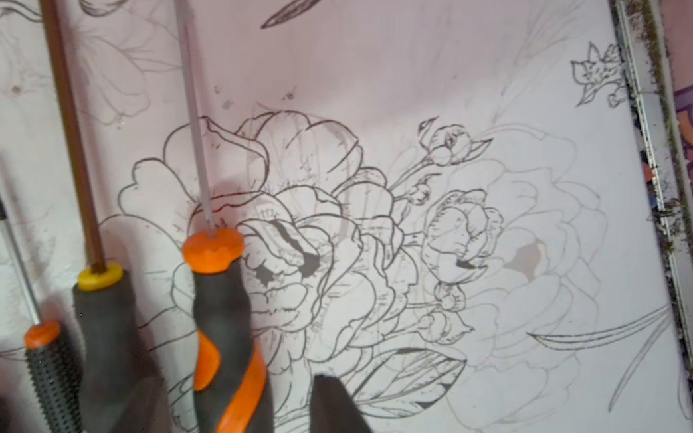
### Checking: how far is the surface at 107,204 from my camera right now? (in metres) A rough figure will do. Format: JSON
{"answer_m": 0.13}

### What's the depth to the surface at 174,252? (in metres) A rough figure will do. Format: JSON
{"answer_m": 0.14}

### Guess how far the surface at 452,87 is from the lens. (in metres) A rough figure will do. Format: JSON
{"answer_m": 0.15}

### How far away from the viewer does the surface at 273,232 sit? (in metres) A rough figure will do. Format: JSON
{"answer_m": 0.15}

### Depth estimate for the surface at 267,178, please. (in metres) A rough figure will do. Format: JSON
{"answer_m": 0.15}

